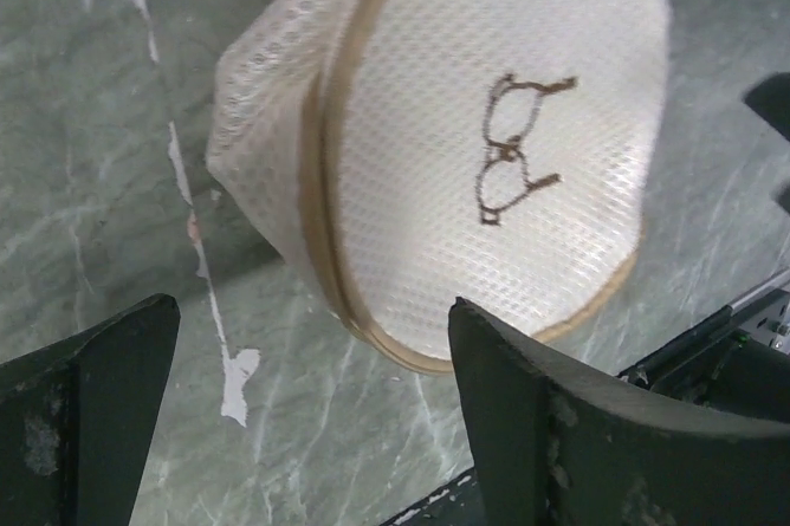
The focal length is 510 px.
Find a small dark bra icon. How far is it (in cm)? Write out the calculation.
Pixel: (502, 150)
Opposite edges: (511, 207), (533, 81)
Size in the image = sqrt((533 - 511)^2 + (207 - 81)^2) = 128 px
True size ≈ 4.5 cm
Depth = focal length * true size / size in the image = 510 * 4.5 / 128 = 17.9 cm
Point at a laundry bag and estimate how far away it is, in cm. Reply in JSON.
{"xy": [439, 85], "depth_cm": 15.0}
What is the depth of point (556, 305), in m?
0.204
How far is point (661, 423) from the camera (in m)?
0.060
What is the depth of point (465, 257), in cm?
18.3
